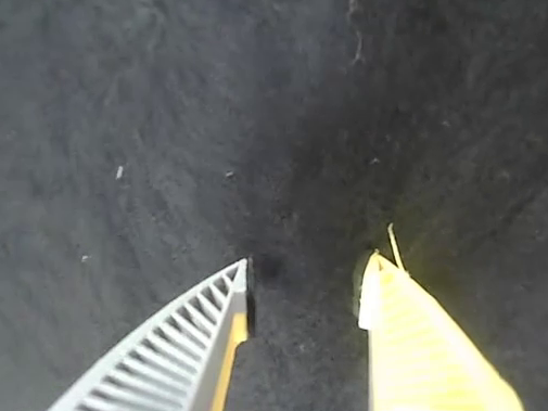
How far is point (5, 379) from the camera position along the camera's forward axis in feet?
0.435

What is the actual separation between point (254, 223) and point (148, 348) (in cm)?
3.2

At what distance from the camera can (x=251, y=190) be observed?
0.328ft

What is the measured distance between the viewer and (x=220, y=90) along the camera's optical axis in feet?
0.304

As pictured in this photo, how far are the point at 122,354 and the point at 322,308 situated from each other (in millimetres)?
42

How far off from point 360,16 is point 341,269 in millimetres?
50

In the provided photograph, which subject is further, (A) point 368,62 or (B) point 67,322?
(B) point 67,322

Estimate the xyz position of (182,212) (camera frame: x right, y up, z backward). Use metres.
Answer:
(-0.019, -0.001, -0.104)

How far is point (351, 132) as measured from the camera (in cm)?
9.2

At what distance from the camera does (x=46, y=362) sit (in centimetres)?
12.8

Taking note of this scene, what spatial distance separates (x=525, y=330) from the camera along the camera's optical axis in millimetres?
103

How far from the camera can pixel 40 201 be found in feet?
0.357

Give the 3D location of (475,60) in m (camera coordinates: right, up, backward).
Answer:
(0.034, 0.025, -0.084)

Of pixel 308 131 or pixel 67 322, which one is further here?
pixel 67 322

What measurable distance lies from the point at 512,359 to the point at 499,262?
0.024 m

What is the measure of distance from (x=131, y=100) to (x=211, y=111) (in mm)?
16

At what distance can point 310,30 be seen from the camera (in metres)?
0.086

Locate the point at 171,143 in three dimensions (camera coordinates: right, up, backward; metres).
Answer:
(-0.020, 0.012, -0.098)

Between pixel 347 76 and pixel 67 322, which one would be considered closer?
pixel 347 76

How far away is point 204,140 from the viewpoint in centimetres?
9.7

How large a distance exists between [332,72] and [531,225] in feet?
0.156
